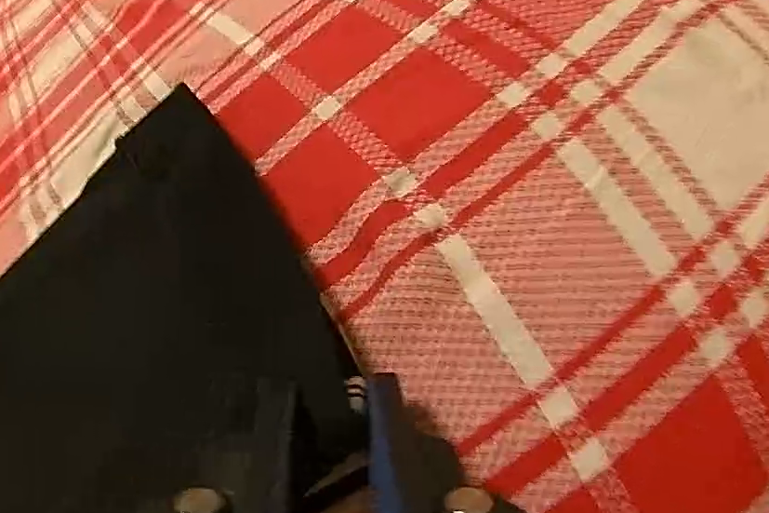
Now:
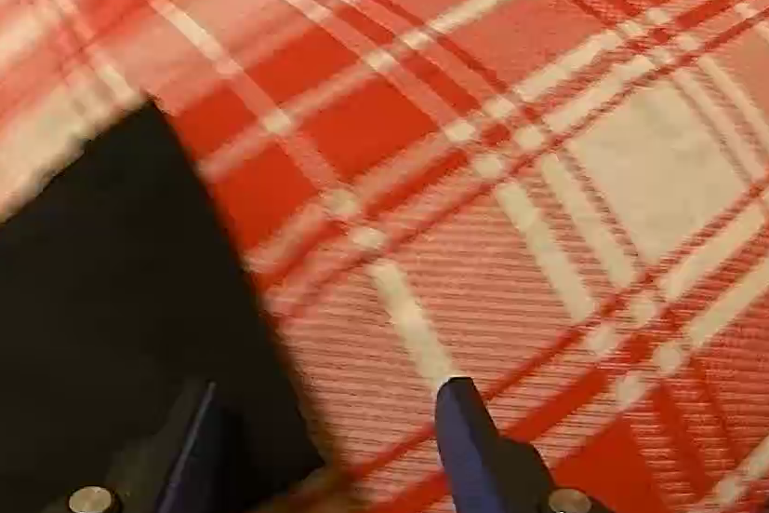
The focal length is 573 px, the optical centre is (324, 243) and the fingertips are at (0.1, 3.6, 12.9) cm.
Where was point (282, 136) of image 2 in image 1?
[334, 122]
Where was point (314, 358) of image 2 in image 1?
[390, 345]
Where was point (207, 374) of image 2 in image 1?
[281, 373]
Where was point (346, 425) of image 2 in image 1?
[431, 408]
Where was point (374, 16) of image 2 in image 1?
out of view
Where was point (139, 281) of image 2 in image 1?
[204, 285]
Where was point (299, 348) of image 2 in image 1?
[373, 336]
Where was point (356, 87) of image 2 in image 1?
[402, 63]
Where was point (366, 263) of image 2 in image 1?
[434, 241]
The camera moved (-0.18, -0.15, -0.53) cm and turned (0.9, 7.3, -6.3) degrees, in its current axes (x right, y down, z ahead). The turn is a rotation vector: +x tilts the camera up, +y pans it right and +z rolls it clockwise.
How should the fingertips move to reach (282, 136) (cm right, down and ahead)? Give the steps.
Match in image 1: (334, 122)
Lens distortion: small
Corrected for the turn = (334, 122) rotated by (-0.9, -7.3, 6.3) degrees = (274, 129)
Disparity in x = 274 − 282 = -8 px, too small to triangulate
Depth by eye ≈ 18.3 cm
Right of the camera = (x − centre x) × depth / focal length = (282 − 324) × 18.3 / 573 = -1.3 cm
Down from the camera = (y − centre y) × depth / focal length = (136 − 243) × 18.3 / 573 = -3.4 cm
From the fingertips = (right, down, depth) − fingertips = (-1.3, -3.4, 18.3) − (0.1, 3.6, 12.9) = (-1.4, -7.0, 5.4) cm
Between the fingers? no
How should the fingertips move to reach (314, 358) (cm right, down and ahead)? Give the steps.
Match in image 1: (390, 345)
Lens distortion: small
Corrected for the turn = (390, 345) rotated by (-0.9, -7.3, 6.3) degrees = (305, 356)
Disparity in x = 305 − 314 = -9 px, too small to triangulate
Depth by eye ≈ 14.5 cm
Right of the camera = (x − centre x) × depth / focal length = (314 − 324) × 14.5 / 573 = -0.3 cm
Down from the camera = (y − centre y) × depth / focal length = (358 − 243) × 14.5 / 573 = 2.9 cm
From the fingertips = (right, down, depth) − fingertips = (-0.3, 2.9, 14.5) − (0.1, 3.6, 12.9) = (-0.4, -0.7, 1.6) cm
Between the fingers? no
